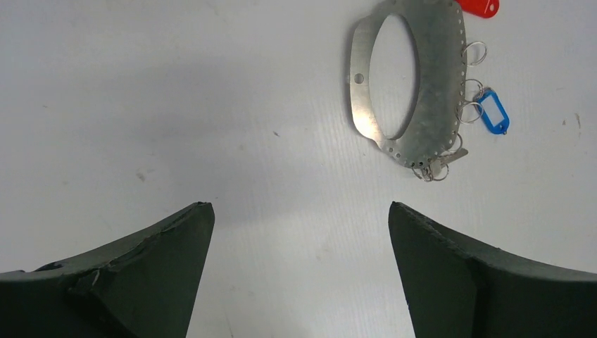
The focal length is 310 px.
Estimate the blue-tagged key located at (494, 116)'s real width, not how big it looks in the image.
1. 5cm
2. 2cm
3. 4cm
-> 2
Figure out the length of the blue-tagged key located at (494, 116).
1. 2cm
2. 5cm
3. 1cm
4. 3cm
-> 2
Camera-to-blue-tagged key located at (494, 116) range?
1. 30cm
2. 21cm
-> 1
